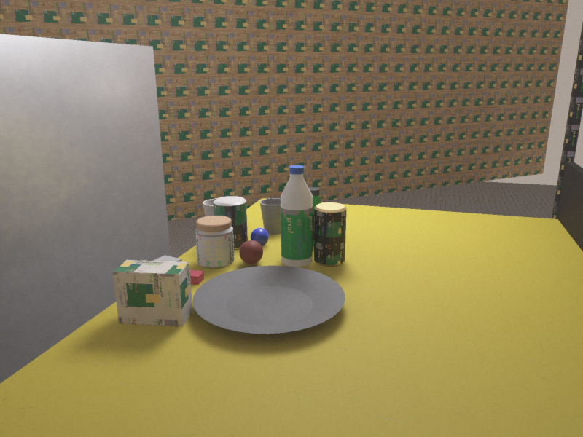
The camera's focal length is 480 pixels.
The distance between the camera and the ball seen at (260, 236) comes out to 109.6cm.
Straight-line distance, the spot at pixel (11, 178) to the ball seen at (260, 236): 55.4cm.
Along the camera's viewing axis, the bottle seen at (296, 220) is 97.2cm out.
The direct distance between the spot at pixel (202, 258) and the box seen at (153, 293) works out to 23.5cm.
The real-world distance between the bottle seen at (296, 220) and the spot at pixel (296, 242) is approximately 4.8cm.
